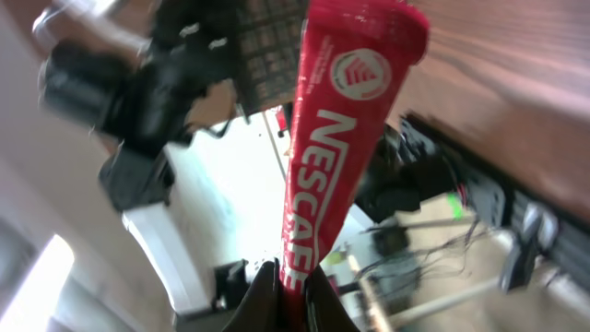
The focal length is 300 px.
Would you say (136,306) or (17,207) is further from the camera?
(136,306)

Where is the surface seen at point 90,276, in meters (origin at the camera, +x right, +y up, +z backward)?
(-1.684, -0.927, -2.479)

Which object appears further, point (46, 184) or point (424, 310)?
point (46, 184)

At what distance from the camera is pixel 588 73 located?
0.23 metres

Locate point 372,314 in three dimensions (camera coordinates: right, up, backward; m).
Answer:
(0.378, -0.698, -1.390)

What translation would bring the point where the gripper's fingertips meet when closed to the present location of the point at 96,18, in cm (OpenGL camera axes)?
(-15.0, 14.7, -13.2)

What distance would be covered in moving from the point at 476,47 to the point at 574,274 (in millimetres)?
246

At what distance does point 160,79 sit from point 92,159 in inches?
105.96

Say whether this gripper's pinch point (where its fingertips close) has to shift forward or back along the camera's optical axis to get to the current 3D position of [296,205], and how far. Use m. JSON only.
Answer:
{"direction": "back", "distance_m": 0.018}

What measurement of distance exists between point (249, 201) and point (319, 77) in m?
3.00

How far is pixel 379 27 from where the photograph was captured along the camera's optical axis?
0.06 m

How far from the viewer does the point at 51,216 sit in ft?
7.61

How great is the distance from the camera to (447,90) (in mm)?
404

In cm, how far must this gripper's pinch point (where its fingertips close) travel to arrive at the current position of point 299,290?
1.2

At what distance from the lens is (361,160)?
74 mm

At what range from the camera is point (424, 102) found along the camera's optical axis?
1.546ft

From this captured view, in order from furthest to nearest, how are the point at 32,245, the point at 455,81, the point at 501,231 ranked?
the point at 32,245 > the point at 455,81 > the point at 501,231

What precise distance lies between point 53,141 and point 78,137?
16.2 cm

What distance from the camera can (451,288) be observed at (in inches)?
88.24

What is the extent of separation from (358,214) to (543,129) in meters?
0.21

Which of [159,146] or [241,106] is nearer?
[159,146]

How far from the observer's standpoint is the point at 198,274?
38.6 centimetres

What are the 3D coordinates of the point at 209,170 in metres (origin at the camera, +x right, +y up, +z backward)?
(-0.800, -0.045, -2.909)

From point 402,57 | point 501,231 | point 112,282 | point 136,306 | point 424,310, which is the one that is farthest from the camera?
point 136,306

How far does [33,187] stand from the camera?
7.347 feet

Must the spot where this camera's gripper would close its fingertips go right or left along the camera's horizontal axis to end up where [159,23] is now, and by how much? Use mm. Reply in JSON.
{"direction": "left", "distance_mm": 92}
